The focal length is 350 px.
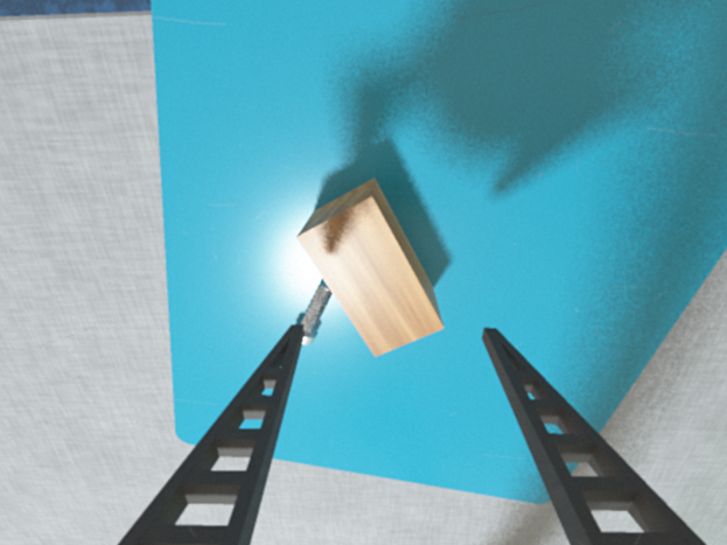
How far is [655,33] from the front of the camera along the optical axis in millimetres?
153

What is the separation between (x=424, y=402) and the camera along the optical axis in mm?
252

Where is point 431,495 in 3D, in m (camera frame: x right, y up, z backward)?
(0.058, -0.189, -0.299)

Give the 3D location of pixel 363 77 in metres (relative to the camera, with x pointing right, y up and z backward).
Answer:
(0.000, 0.092, -0.167)

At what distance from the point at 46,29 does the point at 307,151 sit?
0.132 m

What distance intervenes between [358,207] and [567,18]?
12.3 centimetres

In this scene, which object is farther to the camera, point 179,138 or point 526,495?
point 526,495

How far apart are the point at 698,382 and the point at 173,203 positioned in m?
0.351

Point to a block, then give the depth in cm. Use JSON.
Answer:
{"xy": [371, 268], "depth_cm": 16.3}

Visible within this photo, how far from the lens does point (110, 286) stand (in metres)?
0.226

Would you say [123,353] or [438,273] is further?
[123,353]

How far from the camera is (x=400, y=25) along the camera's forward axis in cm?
15.7

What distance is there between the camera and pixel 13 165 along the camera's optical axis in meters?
0.196

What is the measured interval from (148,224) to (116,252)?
3.1 cm

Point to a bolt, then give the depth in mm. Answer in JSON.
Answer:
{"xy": [315, 312], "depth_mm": 210}

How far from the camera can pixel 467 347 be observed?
23.0 centimetres

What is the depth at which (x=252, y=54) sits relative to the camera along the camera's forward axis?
0.165 meters

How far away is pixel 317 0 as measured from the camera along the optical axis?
0.509 feet

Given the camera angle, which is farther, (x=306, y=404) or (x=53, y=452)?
(x=53, y=452)
